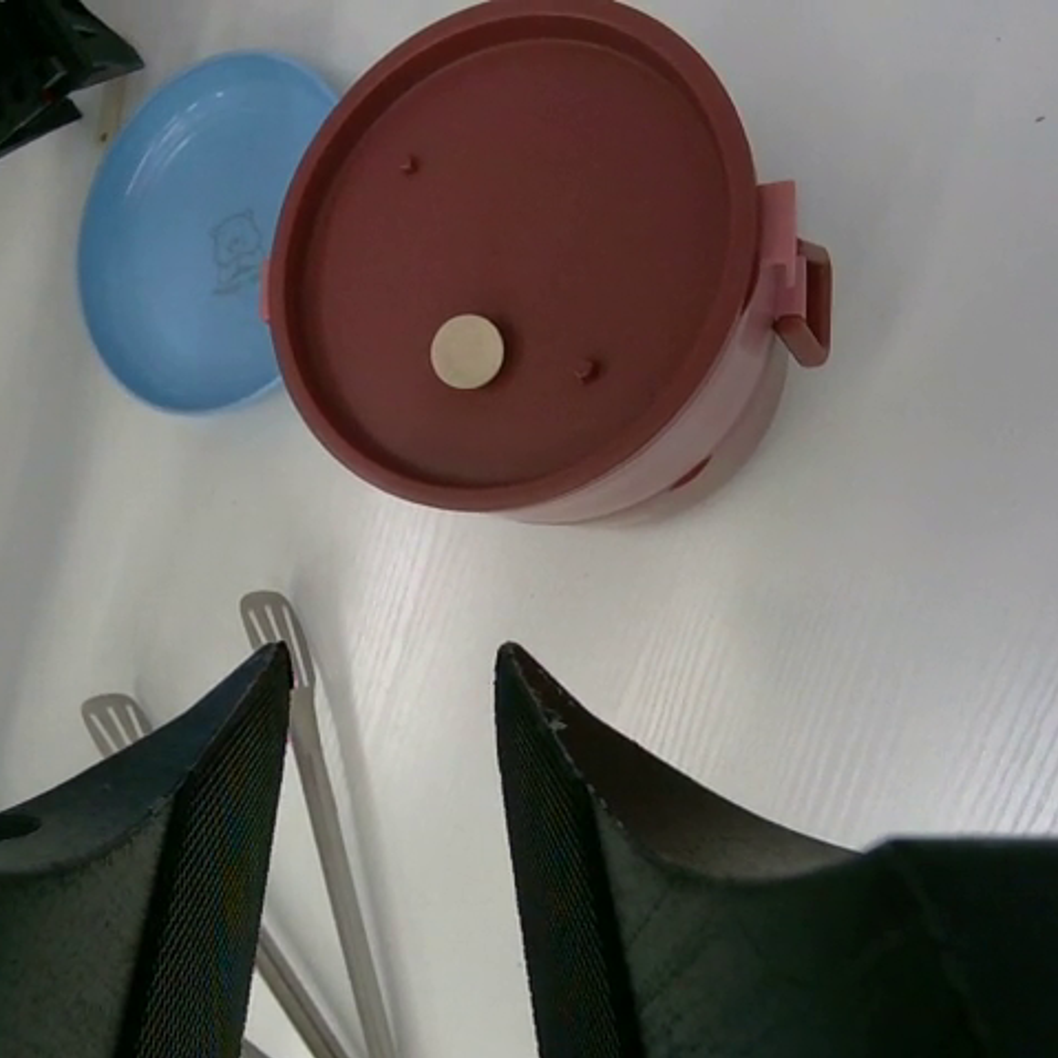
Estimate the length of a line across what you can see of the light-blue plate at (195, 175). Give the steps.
True size ≈ 19.5 cm
Edges: (158, 405), (230, 53)
Apparent size = √((230 − 158)² + (405 − 53)²) = 359 px
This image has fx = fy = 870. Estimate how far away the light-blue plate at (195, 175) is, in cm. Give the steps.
Depth = focal length × true size / apparent size = 870 × 19.5 / 359 = 47.3 cm
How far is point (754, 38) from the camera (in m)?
0.37
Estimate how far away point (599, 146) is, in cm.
23.6
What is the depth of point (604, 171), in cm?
23.5
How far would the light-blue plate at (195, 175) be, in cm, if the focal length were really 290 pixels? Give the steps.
Depth = focal length × true size / apparent size = 290 × 19.5 / 359 = 15.8 cm
